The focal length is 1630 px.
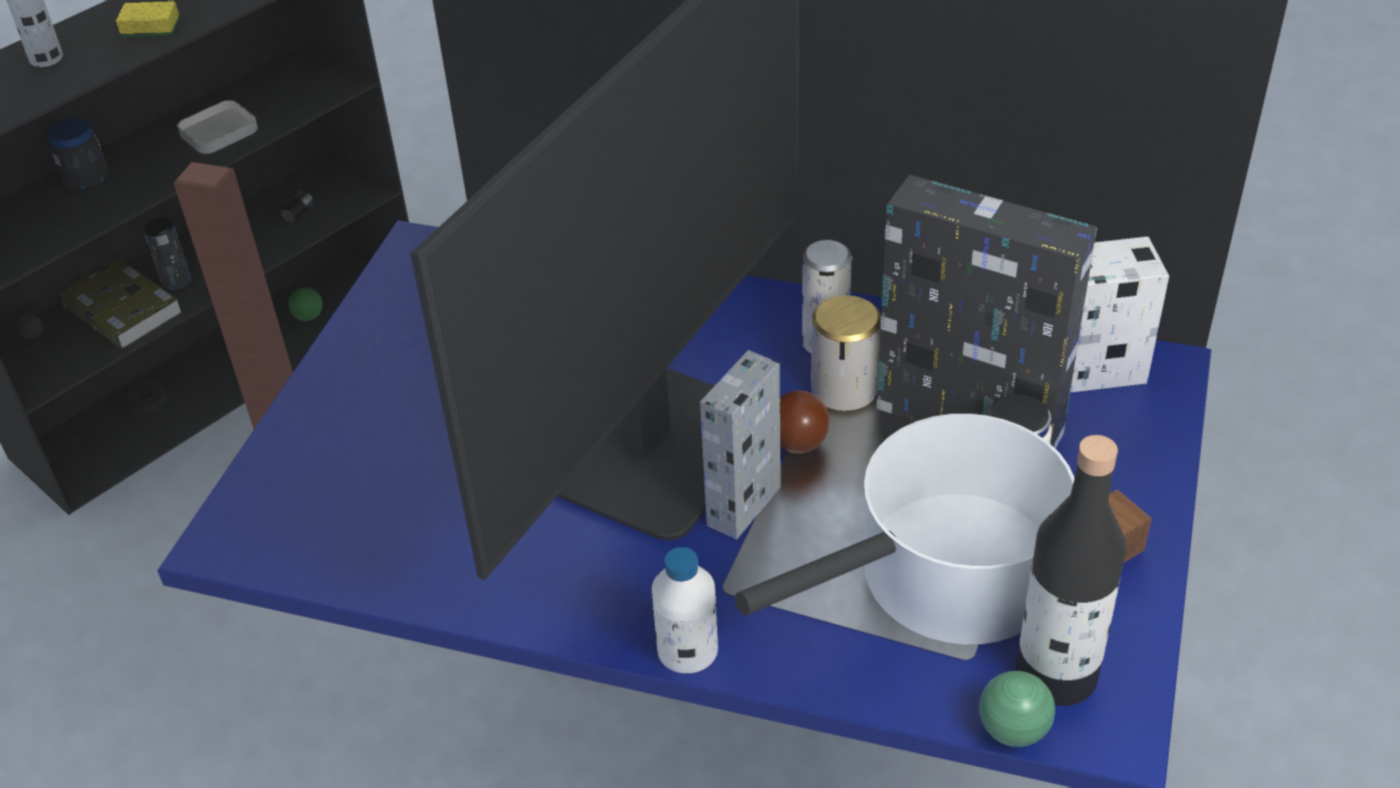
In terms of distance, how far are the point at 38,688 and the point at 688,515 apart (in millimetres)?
1499

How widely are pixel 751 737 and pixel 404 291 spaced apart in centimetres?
97.5

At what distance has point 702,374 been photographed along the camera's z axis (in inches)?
72.58

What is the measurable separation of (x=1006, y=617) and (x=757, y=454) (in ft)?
0.953

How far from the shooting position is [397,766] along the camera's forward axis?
8.292 feet

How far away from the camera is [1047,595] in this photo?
1.410 metres

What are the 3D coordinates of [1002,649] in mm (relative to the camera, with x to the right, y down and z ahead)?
(288, 243, 1550)

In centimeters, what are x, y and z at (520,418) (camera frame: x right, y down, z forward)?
(-15.9, 2.2, 144.7)

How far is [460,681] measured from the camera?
8.661ft

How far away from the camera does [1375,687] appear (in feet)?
8.403

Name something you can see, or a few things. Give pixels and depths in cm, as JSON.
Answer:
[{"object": "pot", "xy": [949, 516], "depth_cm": 166.6}, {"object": "bottle", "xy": [1074, 581], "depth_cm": 138.0}]

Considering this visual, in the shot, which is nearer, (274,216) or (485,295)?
(485,295)

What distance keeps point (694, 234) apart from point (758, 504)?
0.932 feet

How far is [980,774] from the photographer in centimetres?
247.6

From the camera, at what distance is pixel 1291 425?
298.2 cm

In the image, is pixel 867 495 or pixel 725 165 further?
pixel 725 165

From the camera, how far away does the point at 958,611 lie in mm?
1520

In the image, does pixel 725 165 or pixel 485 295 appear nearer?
pixel 485 295
